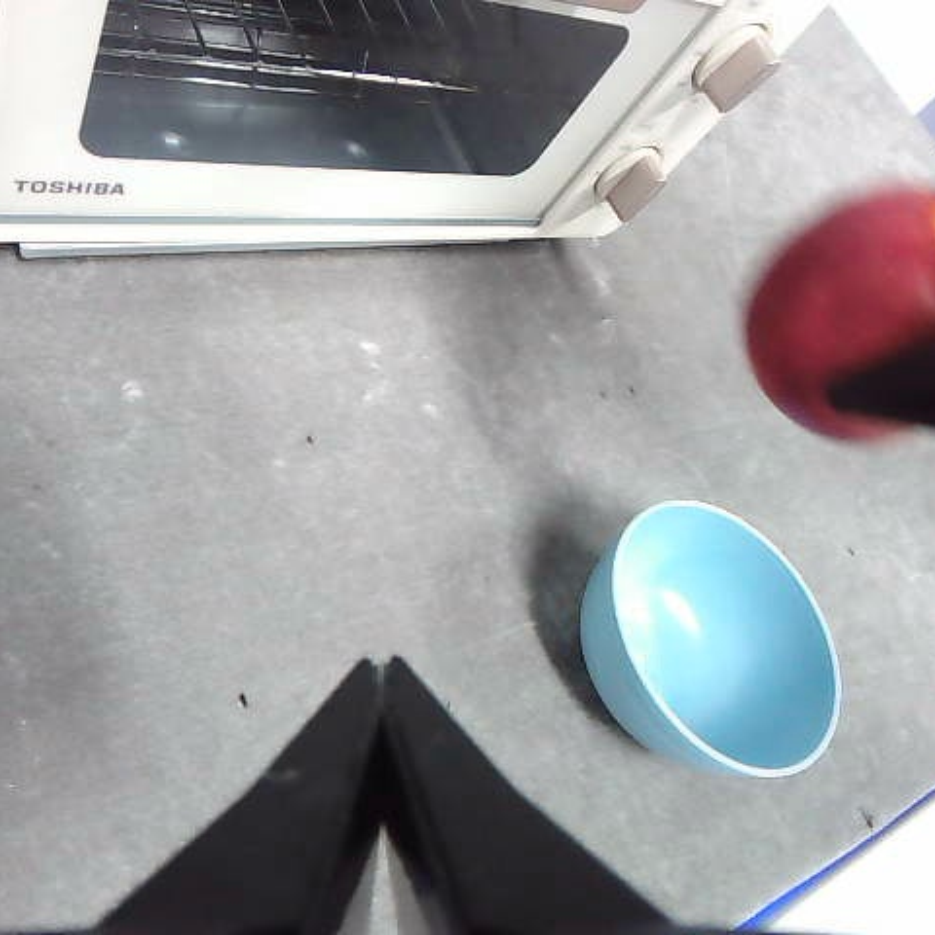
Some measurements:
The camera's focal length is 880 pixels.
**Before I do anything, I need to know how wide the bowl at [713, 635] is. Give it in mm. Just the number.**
119

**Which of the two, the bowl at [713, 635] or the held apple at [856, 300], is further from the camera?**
bowl

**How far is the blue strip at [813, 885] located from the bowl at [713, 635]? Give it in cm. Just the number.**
11.7

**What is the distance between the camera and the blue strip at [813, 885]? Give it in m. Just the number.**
0.405

